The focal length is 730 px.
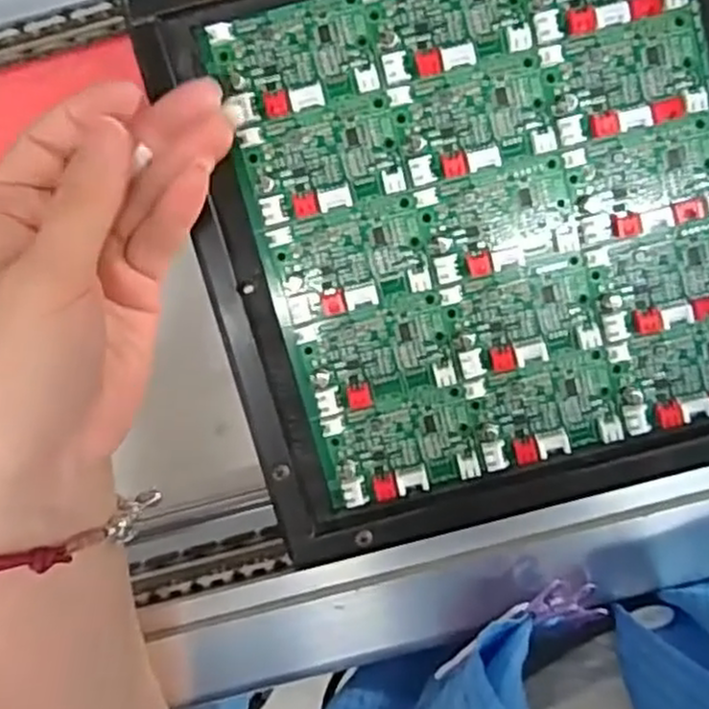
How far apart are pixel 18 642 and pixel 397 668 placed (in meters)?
0.160

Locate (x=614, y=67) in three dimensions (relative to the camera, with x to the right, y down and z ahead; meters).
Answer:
(0.100, -0.110, 0.262)

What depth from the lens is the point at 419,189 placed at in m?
0.275

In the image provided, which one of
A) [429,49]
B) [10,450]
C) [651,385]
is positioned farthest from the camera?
[651,385]

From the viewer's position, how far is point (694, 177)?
0.270 metres

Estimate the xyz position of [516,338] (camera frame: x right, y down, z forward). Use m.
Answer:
(0.067, -0.009, 0.291)

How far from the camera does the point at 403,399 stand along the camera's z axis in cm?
29.9

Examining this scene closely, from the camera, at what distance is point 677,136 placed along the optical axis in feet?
0.875

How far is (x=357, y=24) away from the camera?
0.263 m

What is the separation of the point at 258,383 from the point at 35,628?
10.8 centimetres

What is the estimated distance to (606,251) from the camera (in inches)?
10.95

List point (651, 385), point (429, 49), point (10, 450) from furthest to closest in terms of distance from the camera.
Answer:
point (651, 385) > point (429, 49) > point (10, 450)

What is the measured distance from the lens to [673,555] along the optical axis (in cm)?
30.9

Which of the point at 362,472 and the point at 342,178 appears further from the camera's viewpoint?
the point at 362,472

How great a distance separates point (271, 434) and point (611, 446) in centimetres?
13.7

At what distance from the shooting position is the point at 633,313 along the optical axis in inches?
11.22

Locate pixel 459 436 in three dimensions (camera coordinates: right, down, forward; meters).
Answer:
(0.045, 0.030, 0.302)

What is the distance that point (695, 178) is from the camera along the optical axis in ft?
0.887

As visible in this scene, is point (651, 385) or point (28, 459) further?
point (651, 385)

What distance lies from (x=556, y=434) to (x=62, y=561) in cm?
18.5

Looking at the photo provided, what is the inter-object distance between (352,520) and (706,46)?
9.10 inches

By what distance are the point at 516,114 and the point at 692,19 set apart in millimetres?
74

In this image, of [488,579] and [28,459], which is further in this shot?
[488,579]
